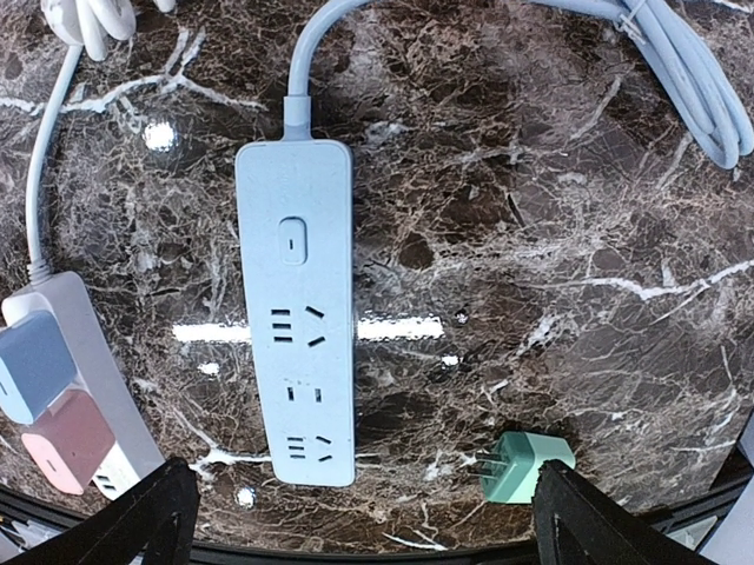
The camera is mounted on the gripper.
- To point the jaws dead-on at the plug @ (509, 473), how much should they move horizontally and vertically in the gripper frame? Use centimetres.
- Right by 7.8 centimetres, down by 9.2 centimetres.
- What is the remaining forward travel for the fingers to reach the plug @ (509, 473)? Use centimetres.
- ~7.0 centimetres.
